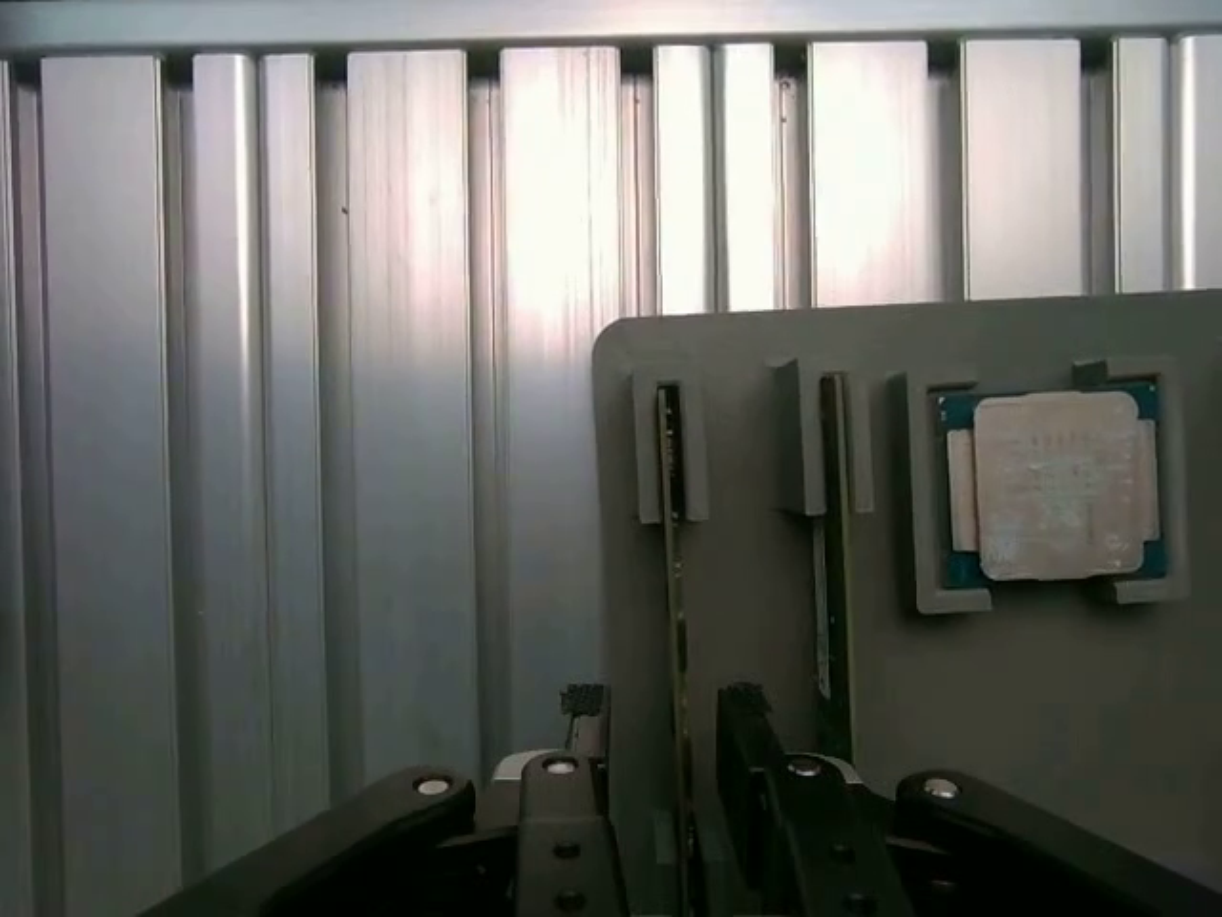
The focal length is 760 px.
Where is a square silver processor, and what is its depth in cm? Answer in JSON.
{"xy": [1062, 476], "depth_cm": 17.2}
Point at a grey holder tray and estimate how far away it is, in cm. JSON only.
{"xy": [1066, 692], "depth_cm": 18.6}
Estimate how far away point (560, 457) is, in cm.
19.6
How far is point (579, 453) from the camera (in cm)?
19.6
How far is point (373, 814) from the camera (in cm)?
9.1
